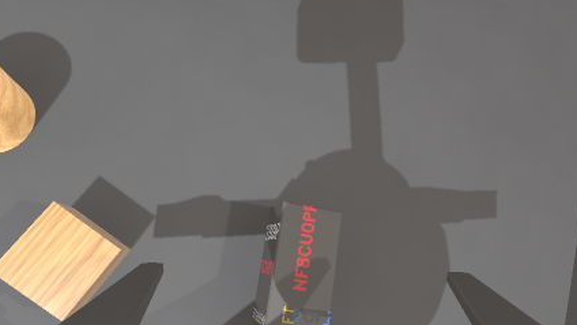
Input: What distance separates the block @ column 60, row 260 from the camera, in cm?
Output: around 16.2 centimeters
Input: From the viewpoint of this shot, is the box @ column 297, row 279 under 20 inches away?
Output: yes
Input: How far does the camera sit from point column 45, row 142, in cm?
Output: around 19.9 centimeters
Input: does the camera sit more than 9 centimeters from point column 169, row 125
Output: yes
